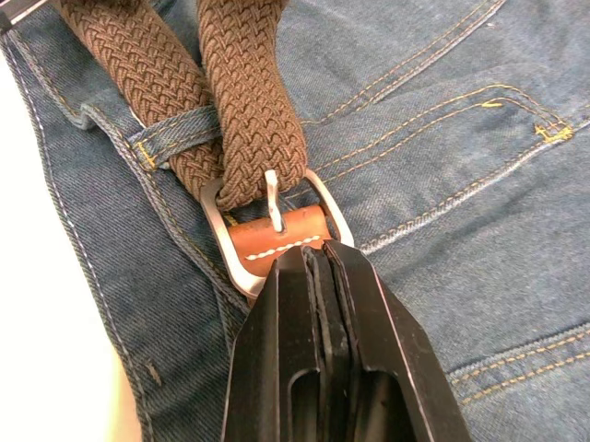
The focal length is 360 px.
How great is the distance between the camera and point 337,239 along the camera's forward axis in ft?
0.355

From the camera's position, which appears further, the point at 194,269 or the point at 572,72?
the point at 572,72

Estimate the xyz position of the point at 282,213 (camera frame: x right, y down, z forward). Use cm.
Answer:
(-0.4, -0.1, 11.0)

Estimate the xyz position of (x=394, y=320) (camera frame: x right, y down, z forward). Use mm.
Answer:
(18, 18, 65)

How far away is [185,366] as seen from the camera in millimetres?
102

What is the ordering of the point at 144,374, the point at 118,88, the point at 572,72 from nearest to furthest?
1. the point at 144,374
2. the point at 118,88
3. the point at 572,72

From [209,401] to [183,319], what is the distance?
2.4cm

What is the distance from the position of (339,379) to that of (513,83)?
17.5 centimetres

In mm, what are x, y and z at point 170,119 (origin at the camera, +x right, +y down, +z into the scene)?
(-39, -31, 115)

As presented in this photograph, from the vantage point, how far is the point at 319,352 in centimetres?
5.9

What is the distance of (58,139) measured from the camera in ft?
0.434

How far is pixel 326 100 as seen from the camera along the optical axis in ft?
0.537

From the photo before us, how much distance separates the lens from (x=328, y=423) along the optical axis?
0.062m

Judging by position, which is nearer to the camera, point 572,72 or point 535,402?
point 535,402

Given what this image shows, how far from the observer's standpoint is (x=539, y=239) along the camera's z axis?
138 millimetres

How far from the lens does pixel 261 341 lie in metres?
0.061

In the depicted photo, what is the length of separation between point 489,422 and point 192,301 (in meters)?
0.095

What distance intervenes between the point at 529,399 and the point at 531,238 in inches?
2.28

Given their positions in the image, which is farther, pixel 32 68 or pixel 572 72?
pixel 572 72

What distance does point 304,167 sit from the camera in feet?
0.374

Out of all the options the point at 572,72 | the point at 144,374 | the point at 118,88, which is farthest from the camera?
the point at 572,72

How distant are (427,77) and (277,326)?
0.160 m

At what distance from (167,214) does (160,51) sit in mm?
56
